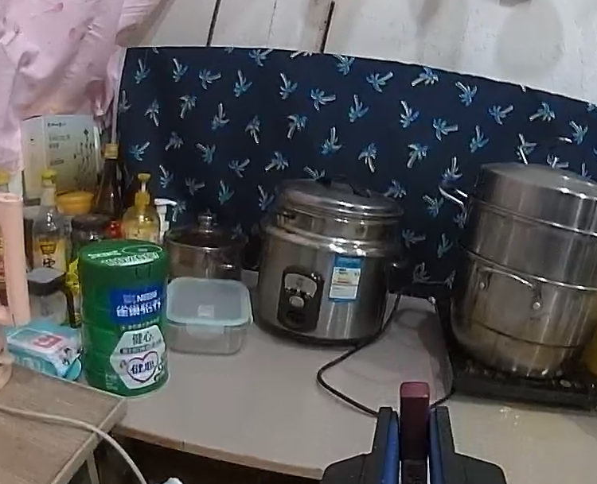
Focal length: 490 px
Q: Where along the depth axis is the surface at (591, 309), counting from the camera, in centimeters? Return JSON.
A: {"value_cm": 66.1}
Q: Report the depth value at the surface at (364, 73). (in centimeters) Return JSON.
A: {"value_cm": 97.9}
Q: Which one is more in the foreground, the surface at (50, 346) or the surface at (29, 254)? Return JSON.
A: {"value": "surface at (50, 346)"}
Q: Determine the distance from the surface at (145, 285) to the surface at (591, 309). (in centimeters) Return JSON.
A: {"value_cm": 65.3}
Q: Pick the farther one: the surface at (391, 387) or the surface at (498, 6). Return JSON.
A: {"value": "surface at (498, 6)"}
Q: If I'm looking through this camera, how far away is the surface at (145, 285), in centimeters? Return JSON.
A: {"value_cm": 59.2}
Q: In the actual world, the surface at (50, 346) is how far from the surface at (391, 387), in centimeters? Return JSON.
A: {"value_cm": 51.7}
